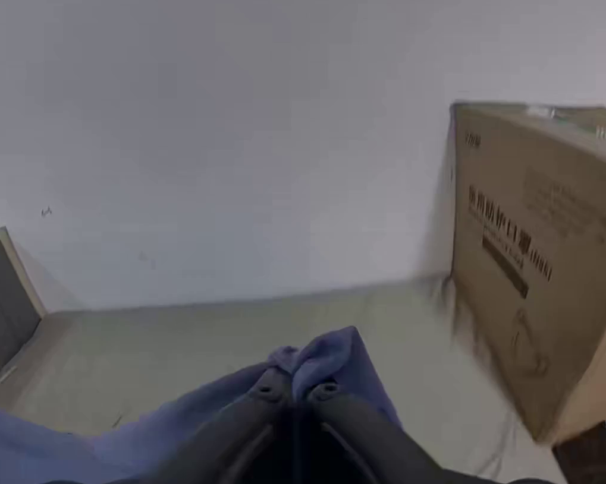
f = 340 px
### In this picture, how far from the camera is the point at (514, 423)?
505mm.

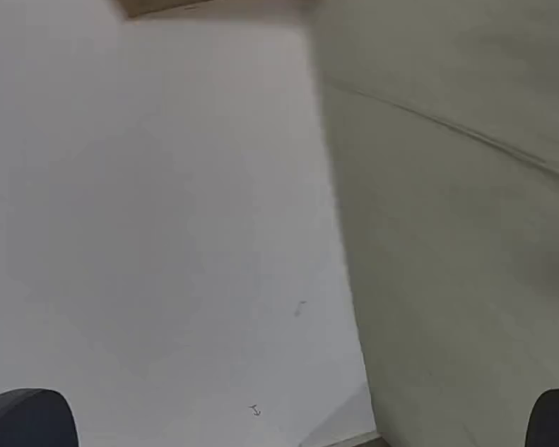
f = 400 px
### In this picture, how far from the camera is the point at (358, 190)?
880mm.

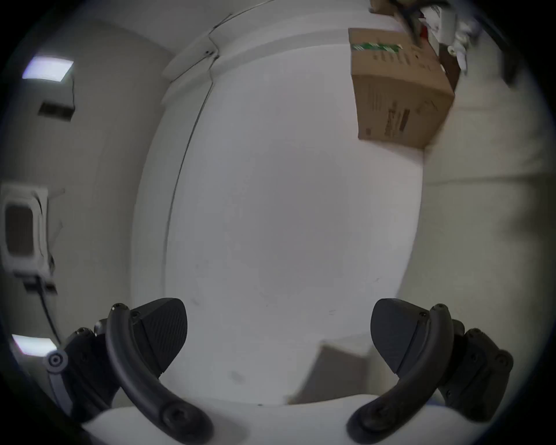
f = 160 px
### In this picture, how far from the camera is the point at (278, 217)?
1259mm.

